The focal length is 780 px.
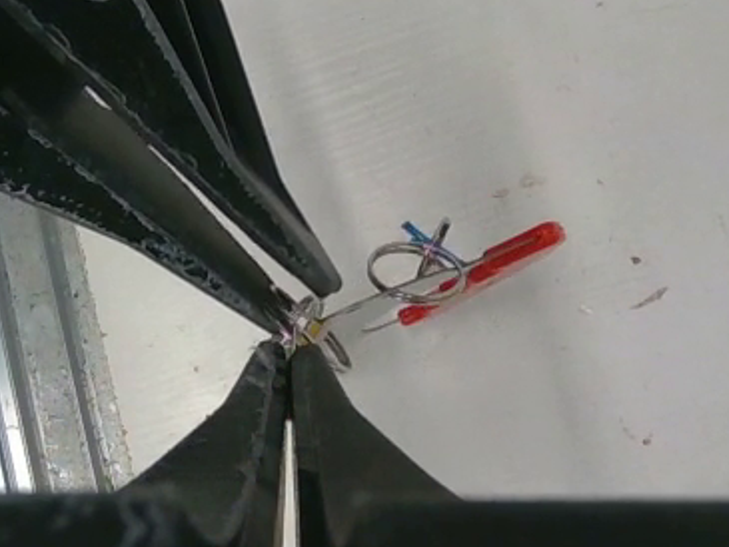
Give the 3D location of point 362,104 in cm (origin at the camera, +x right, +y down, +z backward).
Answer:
(-0.1, -7.5, -34.6)

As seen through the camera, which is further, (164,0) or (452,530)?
(164,0)

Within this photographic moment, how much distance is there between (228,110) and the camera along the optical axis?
16.9 centimetres

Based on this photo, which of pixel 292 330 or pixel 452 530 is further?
pixel 292 330

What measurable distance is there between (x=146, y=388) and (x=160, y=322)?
30mm

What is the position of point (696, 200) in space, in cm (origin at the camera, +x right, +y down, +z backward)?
(13.4, -3.0, -32.6)

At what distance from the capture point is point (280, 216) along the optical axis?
0.152 metres

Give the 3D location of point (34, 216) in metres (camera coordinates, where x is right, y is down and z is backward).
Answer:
(-0.159, -0.027, -0.362)

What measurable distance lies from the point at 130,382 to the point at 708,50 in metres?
0.285

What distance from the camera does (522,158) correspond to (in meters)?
0.336

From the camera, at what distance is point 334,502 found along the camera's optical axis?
7.4 cm

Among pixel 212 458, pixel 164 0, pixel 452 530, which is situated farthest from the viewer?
pixel 164 0

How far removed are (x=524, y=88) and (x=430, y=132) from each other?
0.044 meters

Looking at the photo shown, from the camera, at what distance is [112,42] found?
0.123 m

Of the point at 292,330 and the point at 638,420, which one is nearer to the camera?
the point at 292,330

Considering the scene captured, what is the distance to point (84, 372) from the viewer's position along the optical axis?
13.81 inches

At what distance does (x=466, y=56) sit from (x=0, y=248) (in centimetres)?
23.6

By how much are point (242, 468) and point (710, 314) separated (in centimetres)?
28.0

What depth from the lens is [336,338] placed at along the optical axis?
335 mm

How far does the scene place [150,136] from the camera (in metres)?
0.134

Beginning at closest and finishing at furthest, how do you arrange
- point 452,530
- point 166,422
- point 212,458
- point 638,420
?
point 452,530 < point 212,458 < point 638,420 < point 166,422

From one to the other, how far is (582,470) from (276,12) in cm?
23.9

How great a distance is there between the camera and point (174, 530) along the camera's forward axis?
3.3 cm
